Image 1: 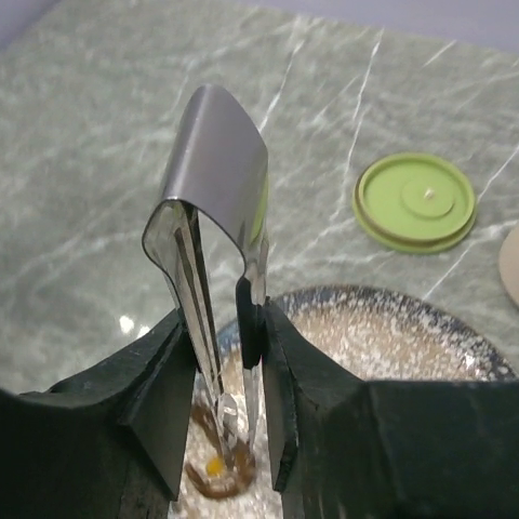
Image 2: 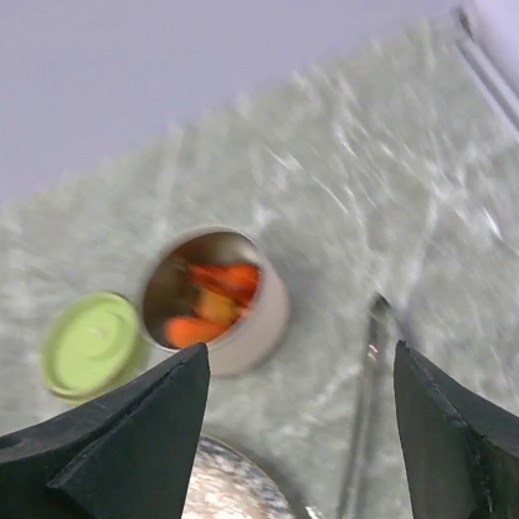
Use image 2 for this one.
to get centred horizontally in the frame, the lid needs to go right.
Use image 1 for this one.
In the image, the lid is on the right.
